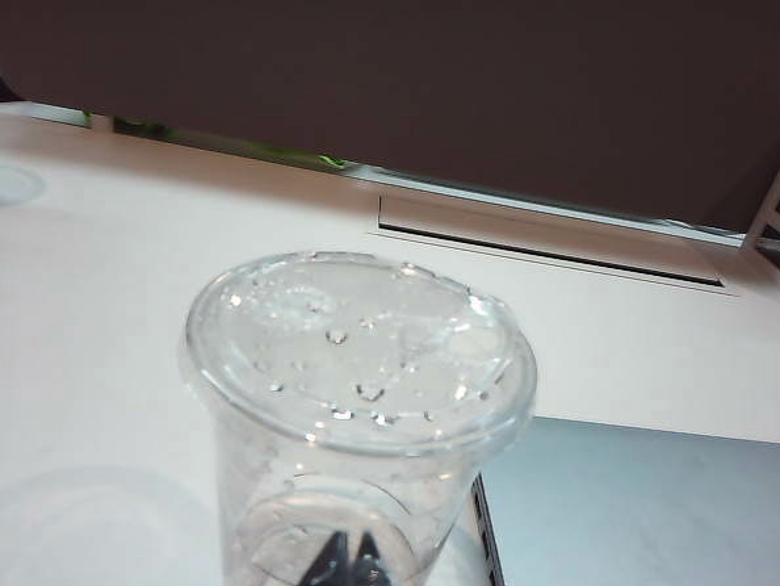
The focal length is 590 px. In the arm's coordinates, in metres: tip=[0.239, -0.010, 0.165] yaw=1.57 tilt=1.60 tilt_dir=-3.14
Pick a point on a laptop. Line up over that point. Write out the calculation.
Laptop: pixel (616, 528)
Where the gripper would land: below the image
Gap right in the image ≈ 0.129 m
Gap up in the image ≈ 0.141 m
Image right, in the arm's axes = (cos(yaw), sin(yaw)) = (cos(1.57), sin(1.57)) = (0.001, 1.000)
Image up, in the arm's axes = (-sin(yaw), cos(yaw)) = (-1.000, 0.001)
Move = gap right × image right + gap up × image up = 0.129 × (0.001, 1.000) + 0.141 × (-1.000, 0.001) = (-0.141, 0.129) m
Target = tip + move = (0.239, -0.010) + (-0.141, 0.129) = (0.098, 0.119) m
Length of the move = √((-0.141)² + 0.129²) = 0.191 m
Lined up to begin with (within 0.02 m)? 0.191 ≥ 0.02, so no
